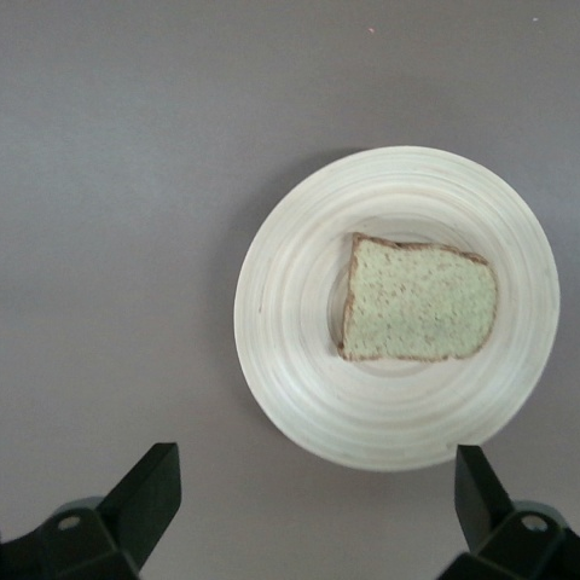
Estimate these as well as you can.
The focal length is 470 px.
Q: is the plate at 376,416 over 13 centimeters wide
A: Yes.
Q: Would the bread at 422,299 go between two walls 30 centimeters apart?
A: Yes.
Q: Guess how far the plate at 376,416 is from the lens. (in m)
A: About 0.465 meters.
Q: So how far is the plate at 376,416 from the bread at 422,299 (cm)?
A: About 12.7 centimeters.
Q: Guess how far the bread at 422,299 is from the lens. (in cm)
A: About 43.6 centimeters.
